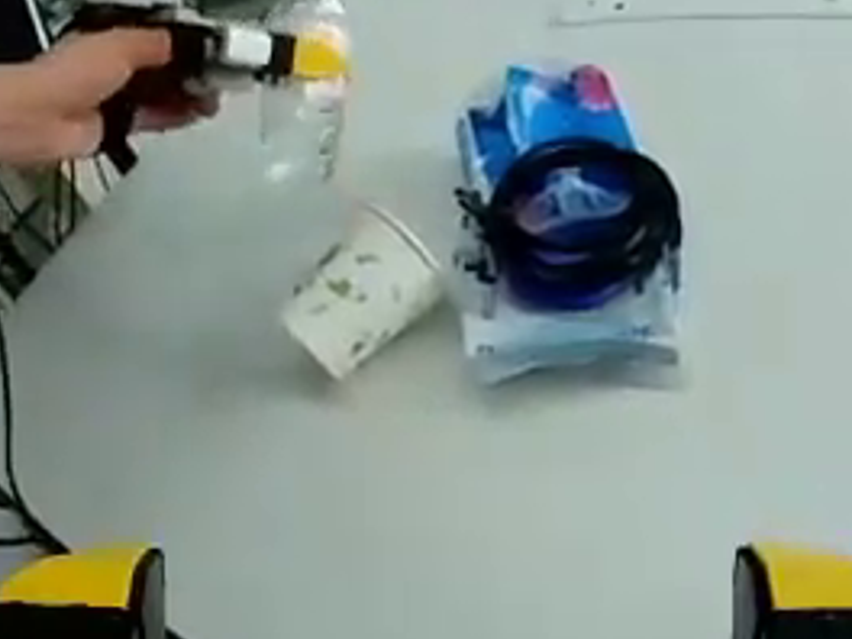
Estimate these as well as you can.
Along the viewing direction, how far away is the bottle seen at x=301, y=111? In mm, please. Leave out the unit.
434
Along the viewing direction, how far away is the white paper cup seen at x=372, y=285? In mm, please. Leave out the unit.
352
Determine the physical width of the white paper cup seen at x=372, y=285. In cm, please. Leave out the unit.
5.5
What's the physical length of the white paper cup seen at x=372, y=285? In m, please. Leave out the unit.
0.081
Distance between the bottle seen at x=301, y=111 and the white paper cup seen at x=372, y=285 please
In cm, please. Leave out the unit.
14.7
